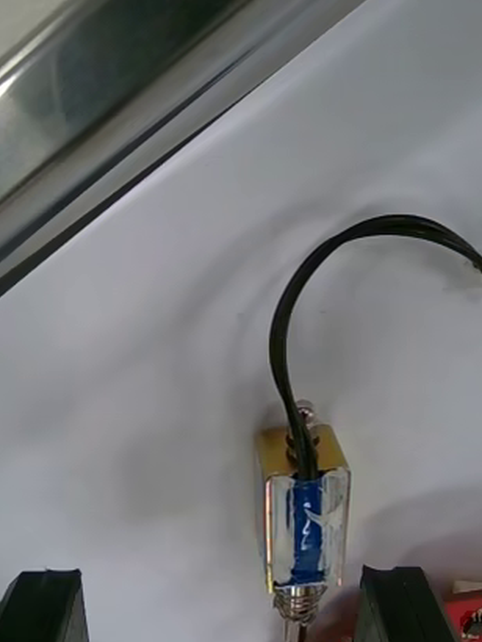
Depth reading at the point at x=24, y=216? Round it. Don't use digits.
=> three inches
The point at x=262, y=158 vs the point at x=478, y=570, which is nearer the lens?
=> the point at x=262, y=158
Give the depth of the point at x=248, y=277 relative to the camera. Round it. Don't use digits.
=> four inches
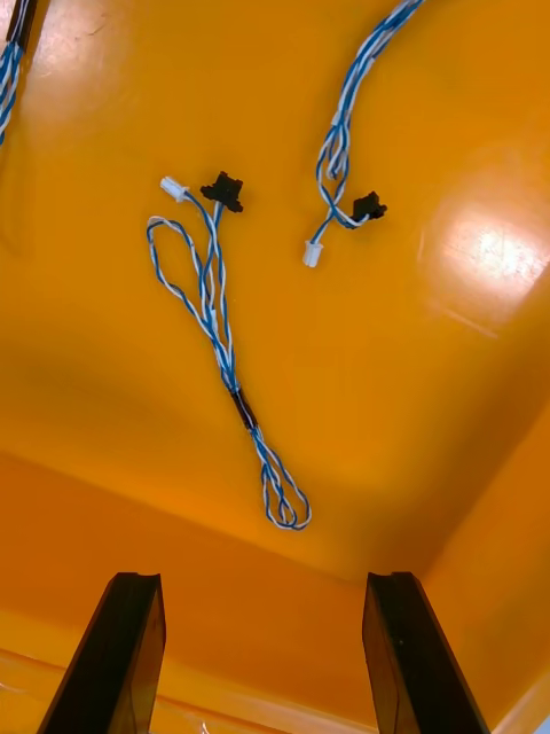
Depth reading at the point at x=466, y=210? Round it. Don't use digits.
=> six inches
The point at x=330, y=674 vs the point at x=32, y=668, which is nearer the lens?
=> the point at x=32, y=668
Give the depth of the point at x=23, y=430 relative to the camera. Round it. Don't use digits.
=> seven inches
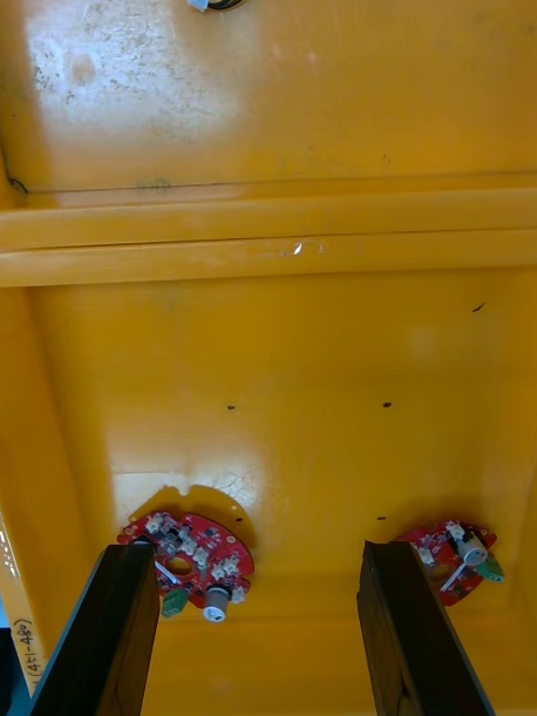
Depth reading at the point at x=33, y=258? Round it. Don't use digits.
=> seven inches
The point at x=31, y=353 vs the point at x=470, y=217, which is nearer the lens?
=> the point at x=470, y=217
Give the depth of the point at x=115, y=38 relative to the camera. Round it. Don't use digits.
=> eight inches
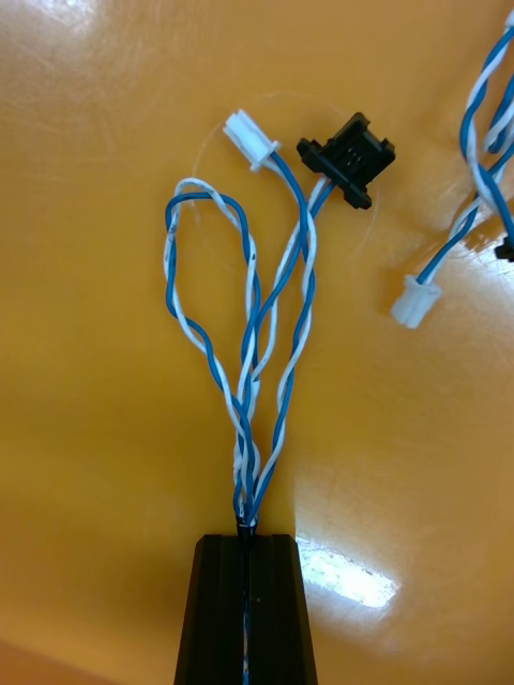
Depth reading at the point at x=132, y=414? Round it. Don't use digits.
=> three inches
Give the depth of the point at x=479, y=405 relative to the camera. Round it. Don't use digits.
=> three inches
